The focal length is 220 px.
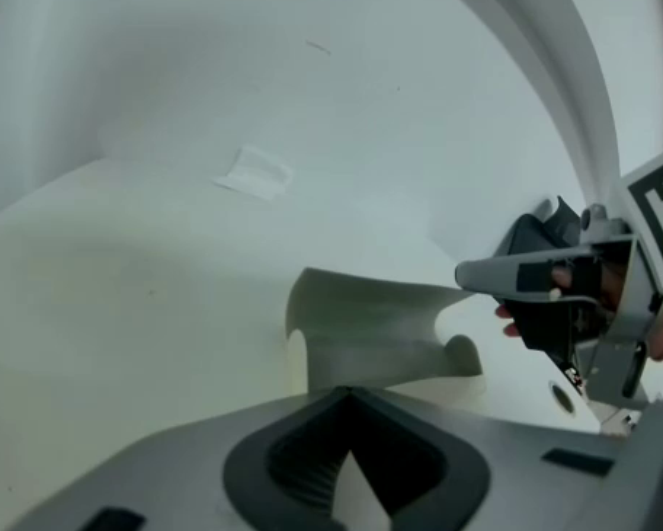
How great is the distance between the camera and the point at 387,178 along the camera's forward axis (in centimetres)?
48.1

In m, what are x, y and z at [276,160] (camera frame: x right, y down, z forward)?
(-0.108, -0.204, 0.407)

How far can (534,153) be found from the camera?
511mm

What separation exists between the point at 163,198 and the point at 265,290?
207 mm

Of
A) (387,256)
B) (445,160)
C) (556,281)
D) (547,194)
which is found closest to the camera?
(556,281)

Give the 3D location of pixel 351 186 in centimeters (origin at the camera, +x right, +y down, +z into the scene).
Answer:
(4.2, -17.6, 47.5)

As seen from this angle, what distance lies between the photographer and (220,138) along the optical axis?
1.172 feet

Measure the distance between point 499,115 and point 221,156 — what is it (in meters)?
0.672

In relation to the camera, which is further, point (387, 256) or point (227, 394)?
point (387, 256)

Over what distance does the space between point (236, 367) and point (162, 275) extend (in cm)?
10.1

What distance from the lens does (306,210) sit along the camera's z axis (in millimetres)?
389

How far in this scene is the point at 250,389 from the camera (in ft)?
0.380

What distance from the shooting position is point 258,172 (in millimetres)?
410

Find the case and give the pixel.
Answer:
(368, 338)

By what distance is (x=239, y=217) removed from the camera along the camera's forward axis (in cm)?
28.4

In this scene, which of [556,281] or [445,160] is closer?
[556,281]

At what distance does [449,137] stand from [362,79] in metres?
0.251

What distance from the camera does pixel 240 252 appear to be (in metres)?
0.222
